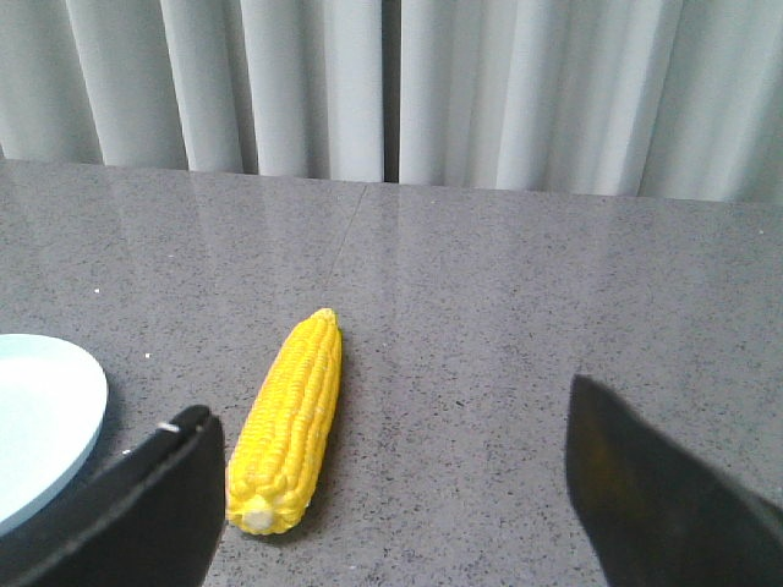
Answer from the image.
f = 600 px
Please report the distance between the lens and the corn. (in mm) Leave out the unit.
306

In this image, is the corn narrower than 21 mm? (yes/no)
No

